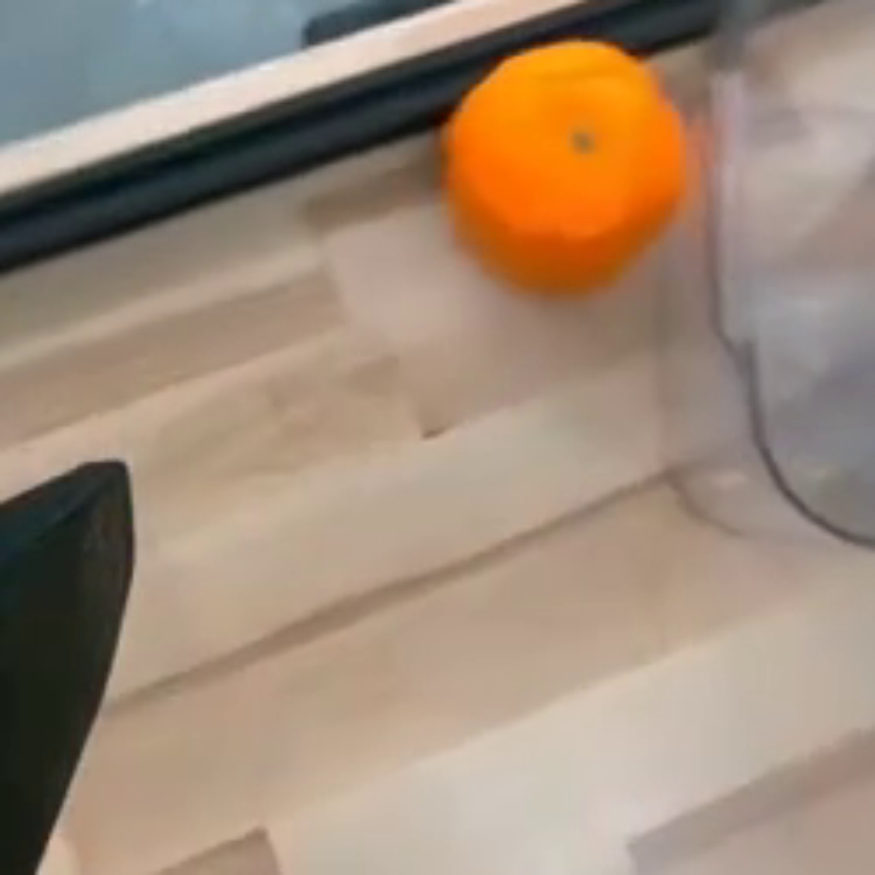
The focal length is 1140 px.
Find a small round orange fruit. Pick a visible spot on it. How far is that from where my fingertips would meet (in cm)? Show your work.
Where the fingertips would meet: pixel (528, 503), depth: about 11.0 cm
Small round orange fruit: pixel (568, 173), depth: about 32.6 cm
Forward = object depth - fingertip depth = 32.6 - 11.0 = 21.6 cm
Right of the fingertips: about 3.2 cm
Down from the fingertips: about -5.7 cm
Distance = sqrt(forward^2 + right^2 + down^2) = sqrt(21.6^2 + 3.2^2 + (-5.7)^2) = 22.6 cm
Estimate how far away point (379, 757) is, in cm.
33.3
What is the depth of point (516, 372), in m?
0.36
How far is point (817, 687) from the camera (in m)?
0.35
